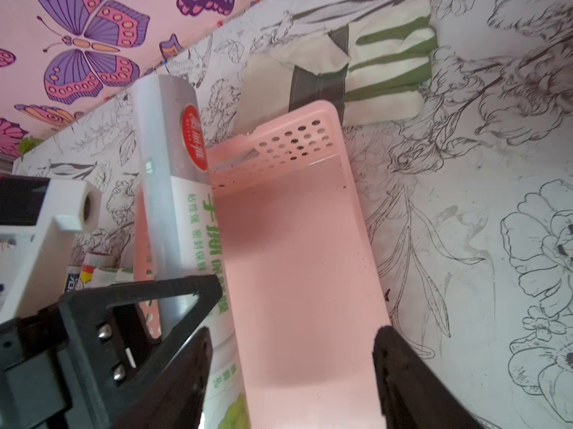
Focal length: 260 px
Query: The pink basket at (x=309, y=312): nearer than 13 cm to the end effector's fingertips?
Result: no
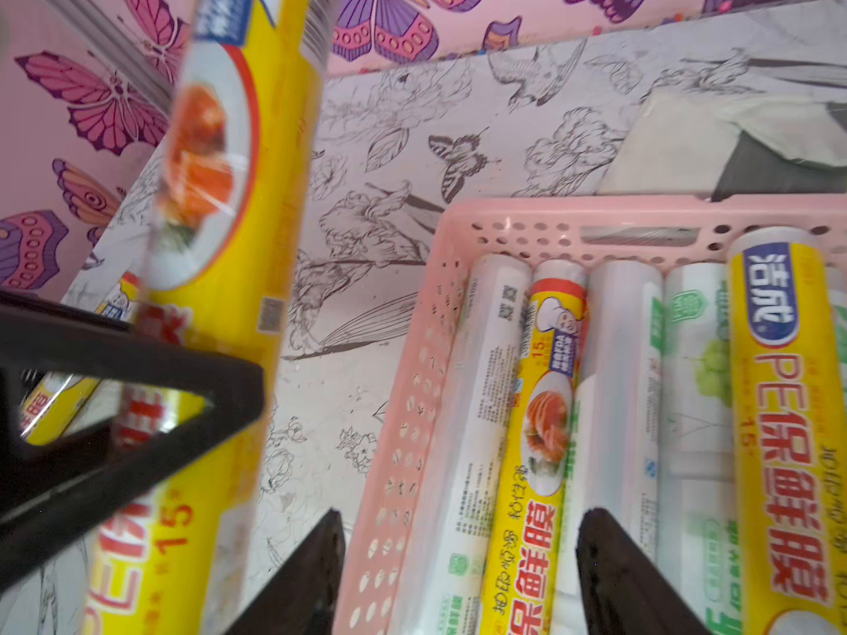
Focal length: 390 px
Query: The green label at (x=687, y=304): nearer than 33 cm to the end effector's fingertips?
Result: yes
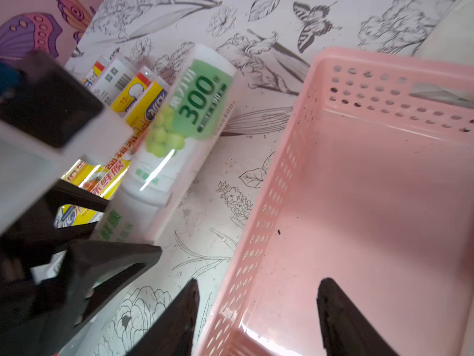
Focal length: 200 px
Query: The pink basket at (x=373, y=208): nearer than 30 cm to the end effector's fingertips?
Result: yes
